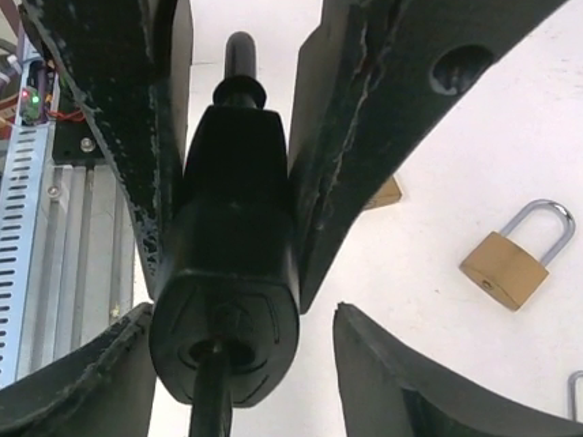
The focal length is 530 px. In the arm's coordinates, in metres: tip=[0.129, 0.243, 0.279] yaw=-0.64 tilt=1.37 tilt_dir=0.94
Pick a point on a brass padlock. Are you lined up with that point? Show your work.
Brass padlock: pixel (503, 268)
Where the gripper would land, going straight down: (247, 315)
Offset right in the picture ≈ 0.205 m
Offset up in the picture ≈ 0.139 m
Picture right, in the arm's axes = (cos(yaw), sin(yaw)) = (cos(-0.64), sin(-0.64)) = (0.802, -0.597)
Picture up, in the arm's axes = (-sin(yaw), cos(yaw)) = (0.597, 0.802)
Move = offset right * picture right + offset up * picture up = 0.205 * (0.802, -0.597) + 0.139 * (0.597, 0.802) = (0.247, -0.011) m
Target = tip + move = (0.129, 0.243) + (0.247, -0.011) = (0.376, 0.232) m
Distance to move = sqrt(0.247^2 + (-0.011)^2) = 0.247 m
Lined up (within 0.02 m)? 0.247 >= 0.02, so no
